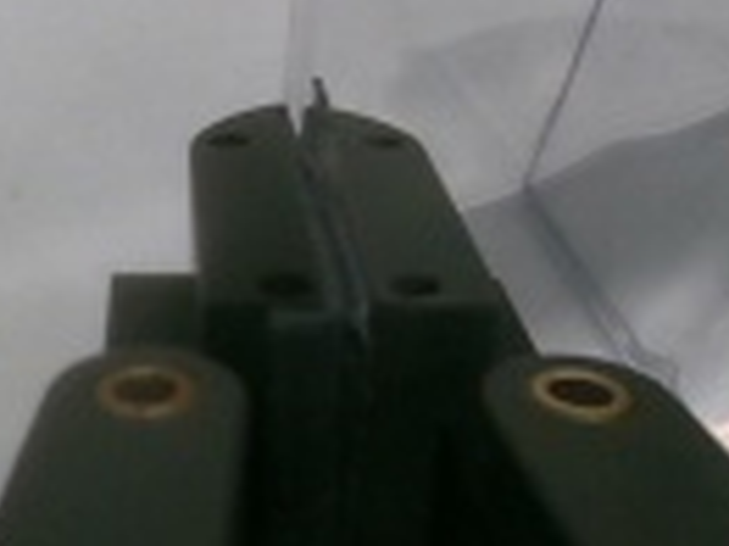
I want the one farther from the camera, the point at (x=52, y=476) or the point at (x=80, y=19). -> point at (x=80, y=19)
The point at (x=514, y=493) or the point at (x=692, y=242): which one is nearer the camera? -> point at (x=514, y=493)
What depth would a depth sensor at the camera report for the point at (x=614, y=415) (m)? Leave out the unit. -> 0.082
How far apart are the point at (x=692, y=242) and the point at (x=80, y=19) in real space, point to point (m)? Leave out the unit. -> 0.094
